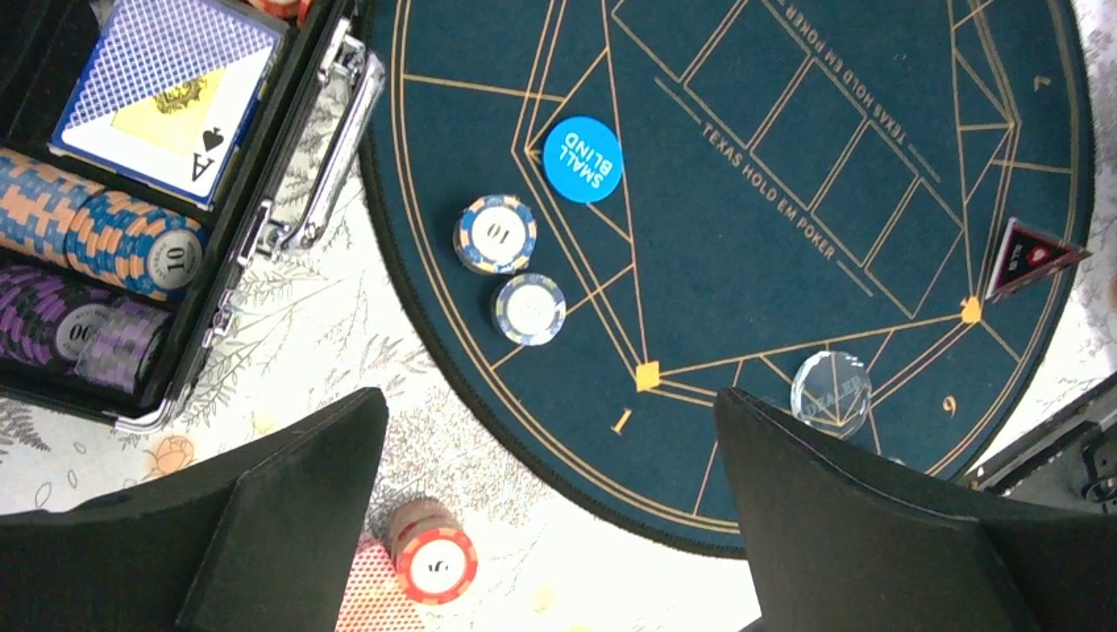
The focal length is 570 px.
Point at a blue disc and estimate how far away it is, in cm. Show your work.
Location: (584, 163)
Edge pixels: (582, 116), (582, 203)
Span in the image = 203 - 116 = 87 px
Real span ≈ 5.1 cm
Depth = focal length * real span / span in the image = 570 * 5.1 / 87 = 33.4 cm
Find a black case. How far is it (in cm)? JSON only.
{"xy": [52, 29], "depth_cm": 25.1}
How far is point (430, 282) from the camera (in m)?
0.32
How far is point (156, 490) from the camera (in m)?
0.08
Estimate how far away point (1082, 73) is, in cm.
47.6
